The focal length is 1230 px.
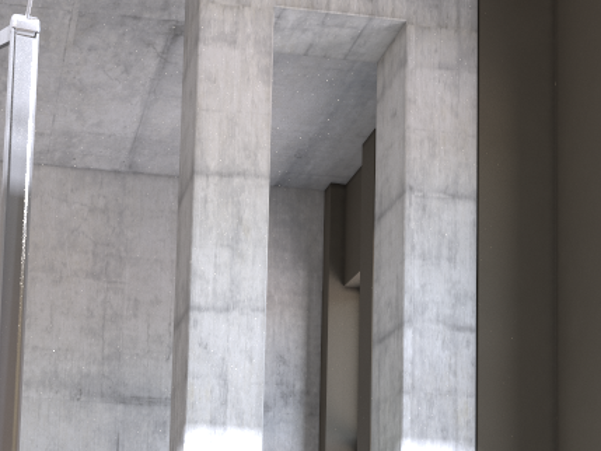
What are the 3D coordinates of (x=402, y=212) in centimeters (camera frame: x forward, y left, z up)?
(687, -54, 6)

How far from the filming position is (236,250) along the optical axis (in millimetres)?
6537

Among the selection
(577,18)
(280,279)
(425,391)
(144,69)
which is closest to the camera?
(425,391)

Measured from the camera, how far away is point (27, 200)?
9.27 feet

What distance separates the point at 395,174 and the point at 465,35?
85cm

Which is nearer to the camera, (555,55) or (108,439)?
(555,55)

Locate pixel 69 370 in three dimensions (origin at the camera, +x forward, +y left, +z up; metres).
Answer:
(9.52, 1.80, -1.10)

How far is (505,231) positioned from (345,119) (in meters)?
2.59

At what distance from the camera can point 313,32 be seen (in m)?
7.32

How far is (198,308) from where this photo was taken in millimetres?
6383

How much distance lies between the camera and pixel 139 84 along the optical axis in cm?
874

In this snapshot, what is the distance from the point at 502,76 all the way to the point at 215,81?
160cm

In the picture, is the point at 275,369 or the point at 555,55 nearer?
the point at 555,55

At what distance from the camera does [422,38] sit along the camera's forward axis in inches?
284

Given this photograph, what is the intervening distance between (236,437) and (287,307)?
3.97m

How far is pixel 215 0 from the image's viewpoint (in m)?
6.96

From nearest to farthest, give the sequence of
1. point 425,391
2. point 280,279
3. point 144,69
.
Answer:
point 425,391
point 144,69
point 280,279

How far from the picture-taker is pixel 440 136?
705cm

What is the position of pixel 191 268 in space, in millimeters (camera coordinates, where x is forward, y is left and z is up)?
(6445, 561, -212)

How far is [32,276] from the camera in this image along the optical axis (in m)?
9.69

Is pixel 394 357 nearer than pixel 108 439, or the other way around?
pixel 394 357

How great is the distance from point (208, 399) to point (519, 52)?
2.65 m

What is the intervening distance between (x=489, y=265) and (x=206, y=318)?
62.3 inches
